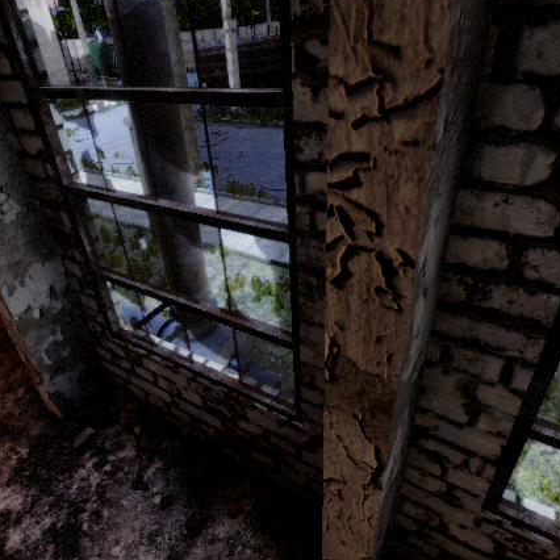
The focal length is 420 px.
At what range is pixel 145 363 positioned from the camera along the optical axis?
17.5ft

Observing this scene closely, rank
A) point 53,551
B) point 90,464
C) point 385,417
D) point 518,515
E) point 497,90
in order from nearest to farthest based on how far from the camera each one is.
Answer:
point 497,90 < point 385,417 < point 518,515 < point 53,551 < point 90,464

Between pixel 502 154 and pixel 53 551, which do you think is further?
pixel 53 551

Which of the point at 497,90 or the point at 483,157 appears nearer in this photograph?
the point at 497,90

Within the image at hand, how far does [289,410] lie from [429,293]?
2.42 meters

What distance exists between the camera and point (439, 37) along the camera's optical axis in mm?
1350

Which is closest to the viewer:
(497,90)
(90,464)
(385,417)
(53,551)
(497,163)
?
(497,90)

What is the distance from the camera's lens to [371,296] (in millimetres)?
1986

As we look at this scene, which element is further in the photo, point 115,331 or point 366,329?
point 115,331

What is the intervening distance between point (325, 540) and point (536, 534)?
1.60 metres

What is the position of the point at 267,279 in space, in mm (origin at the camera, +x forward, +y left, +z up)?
(9769, 322, 20)

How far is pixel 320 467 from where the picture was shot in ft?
14.5

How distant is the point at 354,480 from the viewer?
2.80 meters

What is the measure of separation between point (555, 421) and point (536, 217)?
540 cm

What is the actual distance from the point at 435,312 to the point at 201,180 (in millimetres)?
13126

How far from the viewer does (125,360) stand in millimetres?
5614

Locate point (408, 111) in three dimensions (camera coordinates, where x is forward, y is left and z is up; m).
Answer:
(1.50, -0.44, 0.59)

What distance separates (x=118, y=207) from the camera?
1394cm

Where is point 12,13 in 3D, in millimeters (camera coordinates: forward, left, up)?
(3502, 2348, 2332)

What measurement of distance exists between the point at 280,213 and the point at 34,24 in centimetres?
2803

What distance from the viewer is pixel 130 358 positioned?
5.49 meters

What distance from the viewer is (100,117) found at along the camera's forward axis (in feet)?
88.8

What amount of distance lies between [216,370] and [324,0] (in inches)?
147
